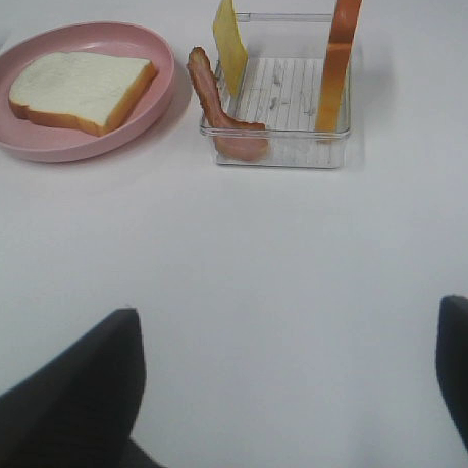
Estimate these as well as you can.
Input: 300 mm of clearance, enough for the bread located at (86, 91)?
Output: yes
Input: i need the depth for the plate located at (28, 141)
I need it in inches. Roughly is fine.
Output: Depth: 20 in.
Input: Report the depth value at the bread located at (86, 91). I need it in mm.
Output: About 514 mm.
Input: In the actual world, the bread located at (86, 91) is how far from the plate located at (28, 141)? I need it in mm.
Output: The distance is about 74 mm.
